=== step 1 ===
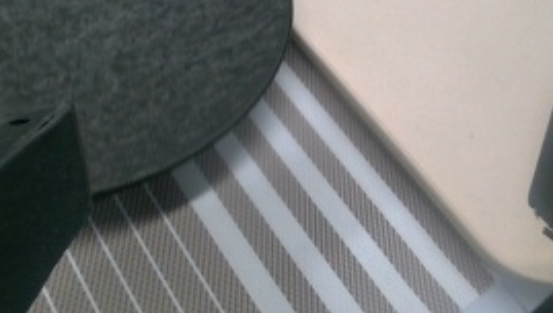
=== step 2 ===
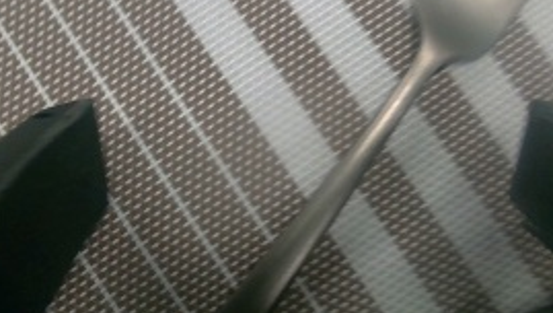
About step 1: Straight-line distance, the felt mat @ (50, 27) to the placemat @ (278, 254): 5.9 inches.
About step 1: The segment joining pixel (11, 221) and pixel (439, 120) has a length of 7.7 inches.
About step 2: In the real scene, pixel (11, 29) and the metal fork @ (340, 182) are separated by 3.4 inches, point to point.
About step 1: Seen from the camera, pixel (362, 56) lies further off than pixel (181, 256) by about 2.2 inches.
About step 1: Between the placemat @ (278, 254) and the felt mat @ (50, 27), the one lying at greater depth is the felt mat.
